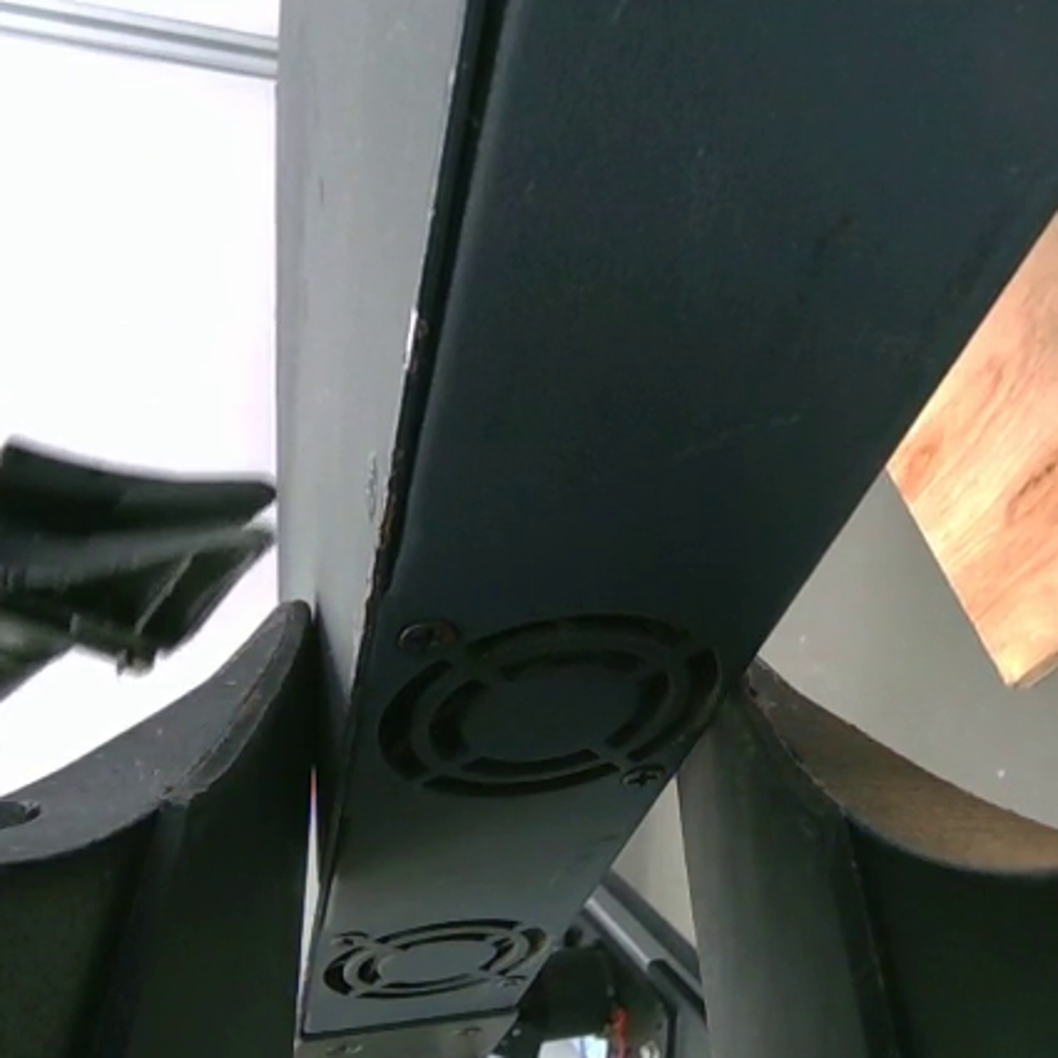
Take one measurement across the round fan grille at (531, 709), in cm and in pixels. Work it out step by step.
Physical size ≈ 3.7 cm
Endpoints: (381, 731), (717, 683)
Size in the image = √((717 - 381)² + (731 - 683)²) = 339 px
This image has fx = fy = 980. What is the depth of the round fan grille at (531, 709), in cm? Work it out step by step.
Depth = focal length · physical size / size in the image = 980 · 3.7 / 339 = 10.7 cm
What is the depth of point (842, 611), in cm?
51.6
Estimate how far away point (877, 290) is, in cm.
6.8
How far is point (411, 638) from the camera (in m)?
0.09
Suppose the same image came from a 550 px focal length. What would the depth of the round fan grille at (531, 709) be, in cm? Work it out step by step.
Depth = focal length · physical size / size in the image = 550 · 3.7 / 339 = 6.0 cm
